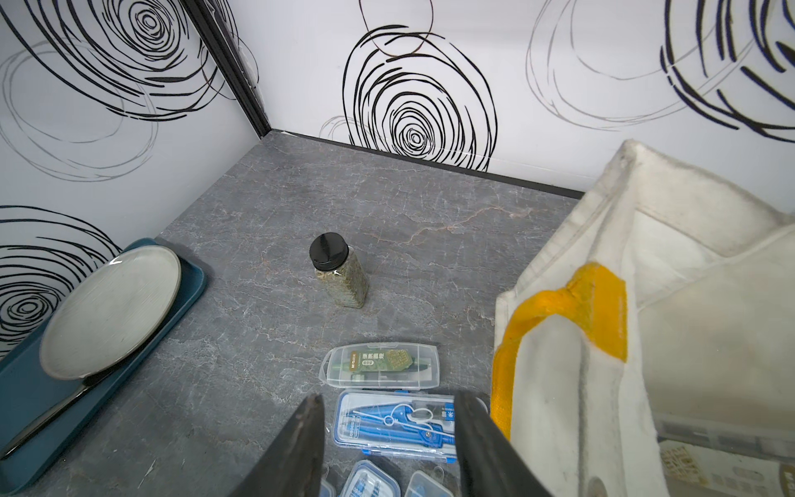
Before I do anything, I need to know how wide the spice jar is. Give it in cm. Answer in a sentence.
The width across the spice jar works out to 5 cm.
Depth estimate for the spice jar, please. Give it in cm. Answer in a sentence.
From where the picture was taken, the spice jar is about 31 cm away.
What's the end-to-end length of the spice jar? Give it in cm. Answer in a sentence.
The real-world length of the spice jar comes to approximately 11 cm.
